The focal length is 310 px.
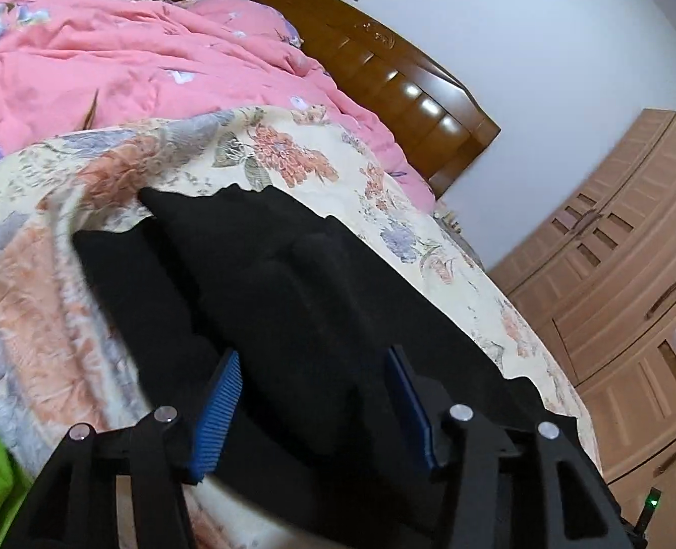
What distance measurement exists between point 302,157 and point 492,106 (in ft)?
5.475

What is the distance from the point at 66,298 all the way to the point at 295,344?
0.327 feet

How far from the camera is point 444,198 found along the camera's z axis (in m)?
1.767

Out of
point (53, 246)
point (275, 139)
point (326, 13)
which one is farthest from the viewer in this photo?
point (326, 13)

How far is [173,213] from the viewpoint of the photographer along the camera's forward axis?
0.139m

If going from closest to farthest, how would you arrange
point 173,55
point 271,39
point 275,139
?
point 275,139
point 173,55
point 271,39

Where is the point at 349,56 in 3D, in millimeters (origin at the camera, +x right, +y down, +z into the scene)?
(84, -1200, 1407)

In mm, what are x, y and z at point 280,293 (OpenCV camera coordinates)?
(-25, 8, 133)

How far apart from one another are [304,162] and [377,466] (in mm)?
313

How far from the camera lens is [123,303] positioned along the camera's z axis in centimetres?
10.5

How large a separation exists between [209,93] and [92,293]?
448 mm

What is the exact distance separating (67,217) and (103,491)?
10.3 cm

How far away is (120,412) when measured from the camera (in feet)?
0.290

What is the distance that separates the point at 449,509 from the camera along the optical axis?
46mm

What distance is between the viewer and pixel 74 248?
9.3cm

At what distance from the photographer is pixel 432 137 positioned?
1496 mm

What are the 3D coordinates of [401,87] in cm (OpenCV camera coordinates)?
(35.6, -100.4, 143.6)

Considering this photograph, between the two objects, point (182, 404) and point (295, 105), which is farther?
point (295, 105)

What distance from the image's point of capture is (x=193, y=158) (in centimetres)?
19.1

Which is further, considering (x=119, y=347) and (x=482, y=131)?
(x=482, y=131)

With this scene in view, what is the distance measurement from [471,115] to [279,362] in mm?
1776

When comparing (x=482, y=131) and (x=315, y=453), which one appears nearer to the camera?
(x=315, y=453)

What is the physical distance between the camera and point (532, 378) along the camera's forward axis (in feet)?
1.357
